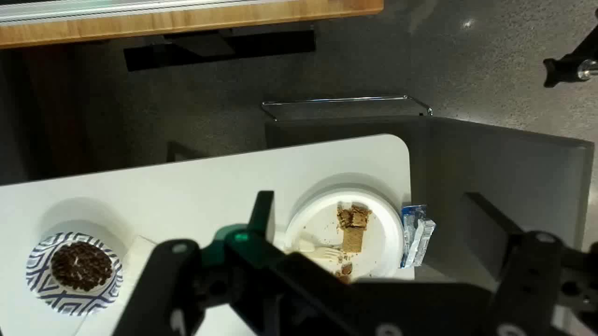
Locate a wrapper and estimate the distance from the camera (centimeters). (417, 235), 60.2 centimetres
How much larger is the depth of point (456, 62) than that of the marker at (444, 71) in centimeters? I don't see any marker in this image.
